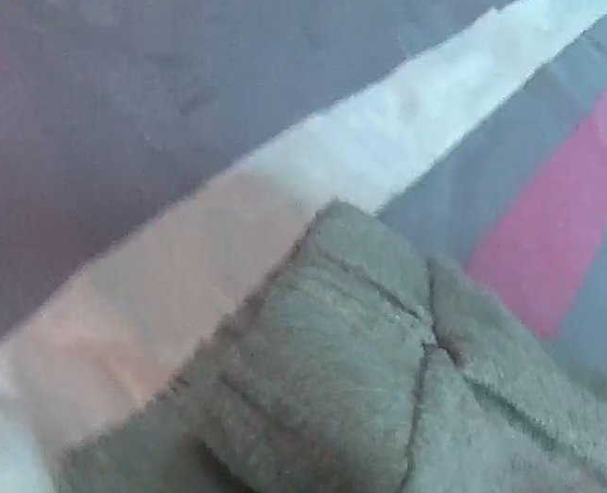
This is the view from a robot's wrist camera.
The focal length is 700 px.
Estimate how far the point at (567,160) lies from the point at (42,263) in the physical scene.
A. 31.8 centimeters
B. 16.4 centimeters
A
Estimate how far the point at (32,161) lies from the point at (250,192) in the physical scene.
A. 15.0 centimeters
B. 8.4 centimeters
B
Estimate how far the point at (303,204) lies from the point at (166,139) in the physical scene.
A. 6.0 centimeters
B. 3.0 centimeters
A
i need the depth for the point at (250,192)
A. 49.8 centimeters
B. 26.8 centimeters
B
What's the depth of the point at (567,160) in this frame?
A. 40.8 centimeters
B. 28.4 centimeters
A
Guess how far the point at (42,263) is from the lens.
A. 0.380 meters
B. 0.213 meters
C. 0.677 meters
B
